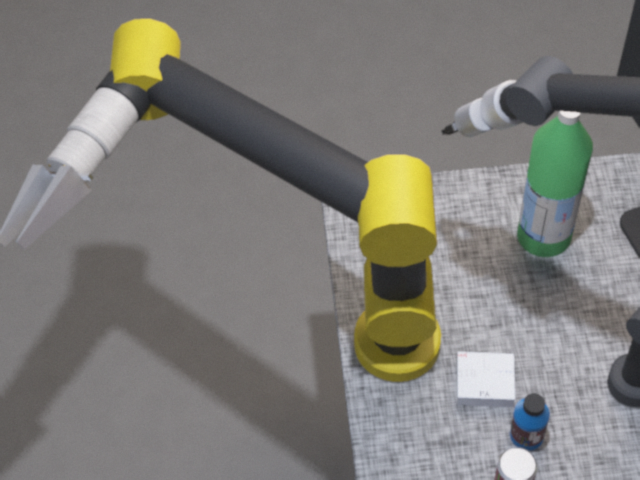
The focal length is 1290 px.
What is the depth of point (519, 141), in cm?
307.3
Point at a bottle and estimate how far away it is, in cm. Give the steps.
Location: (554, 185)
Endpoints: (526, 179), (583, 189)
Span in pixels = √((583 − 526)² + (189 − 179)²) = 58 px
Physical span ≈ 8.6 cm
Distance from the camera = focal length × physical span ÷ span in pixels = 1290 × 8.6 ÷ 58 = 191.3 cm
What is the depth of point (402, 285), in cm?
175.5
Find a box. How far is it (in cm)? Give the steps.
Location: (485, 379)
Endpoints: (457, 379), (513, 379)
Span in pixels = 513 − 457 = 56 px
Physical span ≈ 8.2 cm
Distance from the camera = focal length × physical span ÷ span in pixels = 1290 × 8.2 ÷ 56 = 188.9 cm
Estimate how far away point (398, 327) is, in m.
1.817
